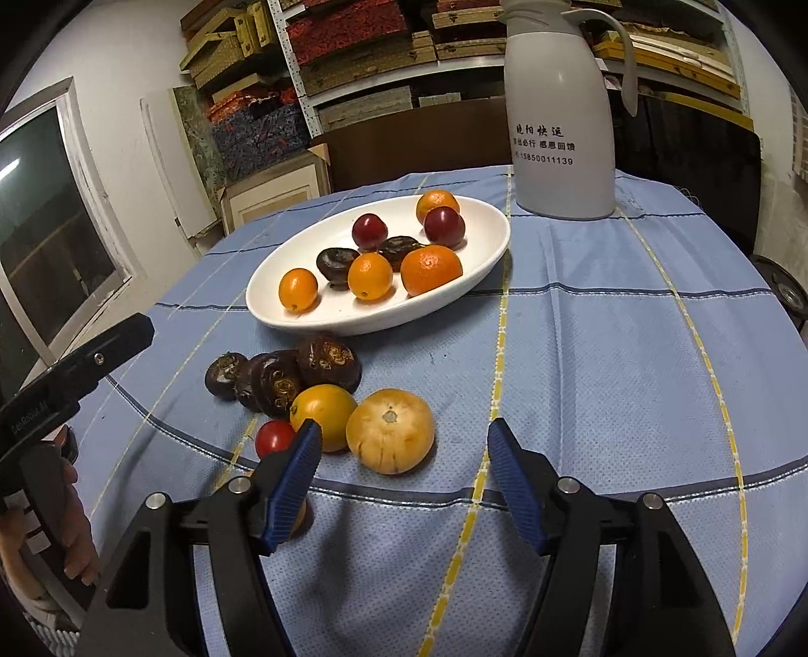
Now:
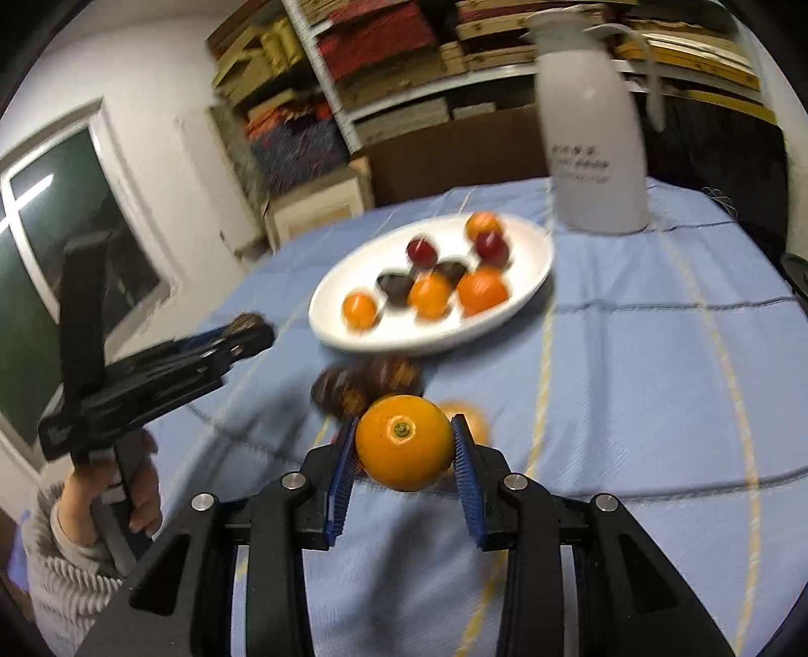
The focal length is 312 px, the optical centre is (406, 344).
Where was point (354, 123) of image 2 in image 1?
[317, 108]
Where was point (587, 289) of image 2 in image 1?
[547, 272]
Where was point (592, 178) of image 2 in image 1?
[556, 159]
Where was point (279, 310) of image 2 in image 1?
[223, 295]
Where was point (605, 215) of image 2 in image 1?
[569, 199]
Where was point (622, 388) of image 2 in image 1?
[589, 376]
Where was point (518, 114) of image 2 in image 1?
[485, 104]
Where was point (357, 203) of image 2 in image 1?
[313, 188]
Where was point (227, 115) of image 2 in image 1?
[192, 98]
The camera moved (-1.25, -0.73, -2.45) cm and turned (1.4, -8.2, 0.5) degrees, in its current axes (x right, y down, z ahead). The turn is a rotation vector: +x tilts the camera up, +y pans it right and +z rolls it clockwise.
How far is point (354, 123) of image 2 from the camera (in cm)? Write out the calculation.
In image 1: (317, 108)
Lens distortion: too large to triangulate
Estimated depth: about 105.8 cm
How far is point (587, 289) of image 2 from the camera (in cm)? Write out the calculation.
In image 1: (547, 272)
Lens distortion: too large to triangulate
Estimated depth: about 25.0 cm
